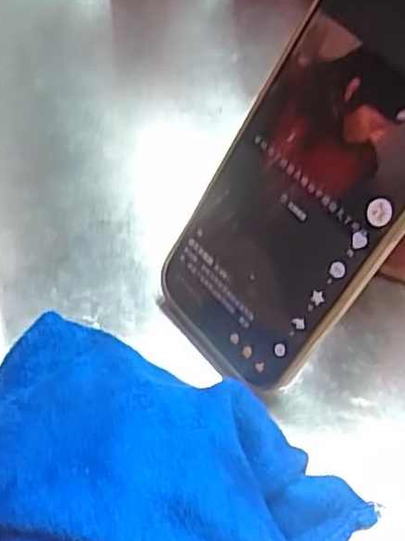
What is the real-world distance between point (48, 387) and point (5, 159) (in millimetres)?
155

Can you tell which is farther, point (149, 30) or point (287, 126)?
point (149, 30)

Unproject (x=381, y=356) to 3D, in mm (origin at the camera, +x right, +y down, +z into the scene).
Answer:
(90, 44, 361)

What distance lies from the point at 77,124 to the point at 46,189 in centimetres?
4.6

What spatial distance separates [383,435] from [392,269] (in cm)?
21.0

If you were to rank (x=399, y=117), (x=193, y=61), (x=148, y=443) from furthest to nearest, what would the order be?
(x=193, y=61) > (x=399, y=117) > (x=148, y=443)

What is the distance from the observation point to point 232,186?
283 mm

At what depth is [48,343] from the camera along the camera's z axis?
10.52 inches

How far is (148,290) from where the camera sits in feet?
1.031

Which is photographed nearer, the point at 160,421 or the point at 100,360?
the point at 160,421

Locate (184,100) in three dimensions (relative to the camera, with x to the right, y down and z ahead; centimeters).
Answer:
(-0.9, -9.0, 40.4)

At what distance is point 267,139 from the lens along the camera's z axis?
0.270 meters

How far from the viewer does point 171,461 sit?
0.214 metres

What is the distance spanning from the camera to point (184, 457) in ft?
0.710

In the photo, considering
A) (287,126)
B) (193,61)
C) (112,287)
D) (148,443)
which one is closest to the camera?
(148,443)

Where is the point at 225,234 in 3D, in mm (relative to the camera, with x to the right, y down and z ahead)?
(9, -14, 285)

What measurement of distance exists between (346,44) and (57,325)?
0.463 ft

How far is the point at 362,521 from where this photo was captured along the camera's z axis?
0.817ft

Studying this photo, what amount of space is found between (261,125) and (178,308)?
8.3cm

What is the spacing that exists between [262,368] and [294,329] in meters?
0.022

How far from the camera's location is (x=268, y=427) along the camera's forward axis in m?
0.249

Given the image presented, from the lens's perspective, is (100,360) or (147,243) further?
(147,243)

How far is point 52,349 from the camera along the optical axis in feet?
0.873
